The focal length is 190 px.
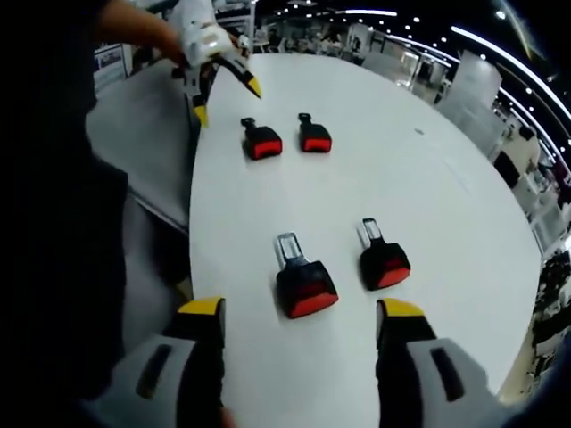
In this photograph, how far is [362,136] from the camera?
371mm

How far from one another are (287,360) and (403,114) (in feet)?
2.534

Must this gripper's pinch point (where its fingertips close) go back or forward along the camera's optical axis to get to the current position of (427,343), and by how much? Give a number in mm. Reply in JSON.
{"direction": "back", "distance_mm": 75}

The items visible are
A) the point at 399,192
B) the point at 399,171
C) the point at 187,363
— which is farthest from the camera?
the point at 399,171

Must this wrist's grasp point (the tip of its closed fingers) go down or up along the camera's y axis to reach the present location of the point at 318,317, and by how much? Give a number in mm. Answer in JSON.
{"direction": "down", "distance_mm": 38}

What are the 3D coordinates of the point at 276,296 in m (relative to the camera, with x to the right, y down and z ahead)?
(-0.015, 0.079, 0.181)

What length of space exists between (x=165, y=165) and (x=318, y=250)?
0.882 feet

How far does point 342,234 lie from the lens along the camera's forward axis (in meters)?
0.228

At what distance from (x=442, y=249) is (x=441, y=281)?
0.187ft

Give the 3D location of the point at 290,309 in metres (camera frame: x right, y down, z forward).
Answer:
(-0.001, 0.082, 0.157)

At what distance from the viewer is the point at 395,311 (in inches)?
3.21

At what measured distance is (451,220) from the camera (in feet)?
0.852

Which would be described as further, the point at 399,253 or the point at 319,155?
the point at 319,155

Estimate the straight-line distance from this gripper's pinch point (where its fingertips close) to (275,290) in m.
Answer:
0.064

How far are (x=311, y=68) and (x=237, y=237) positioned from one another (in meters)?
1.060

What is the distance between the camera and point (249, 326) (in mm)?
161

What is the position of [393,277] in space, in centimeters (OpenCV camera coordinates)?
(10.9, 6.3, 17.4)

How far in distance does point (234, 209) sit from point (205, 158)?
131 mm

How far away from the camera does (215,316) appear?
80 mm

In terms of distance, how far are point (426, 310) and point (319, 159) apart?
0.934 feet

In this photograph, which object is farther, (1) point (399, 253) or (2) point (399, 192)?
(2) point (399, 192)

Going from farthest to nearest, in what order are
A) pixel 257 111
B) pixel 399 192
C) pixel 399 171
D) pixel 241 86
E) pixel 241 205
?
pixel 241 86, pixel 257 111, pixel 399 171, pixel 399 192, pixel 241 205

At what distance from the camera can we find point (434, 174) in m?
0.332

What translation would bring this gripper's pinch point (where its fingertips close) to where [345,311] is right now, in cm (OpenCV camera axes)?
(5.3, 3.6, 5.0)

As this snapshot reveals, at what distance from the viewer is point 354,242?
223mm

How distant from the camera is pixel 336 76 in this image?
0.736m

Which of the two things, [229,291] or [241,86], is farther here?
[241,86]
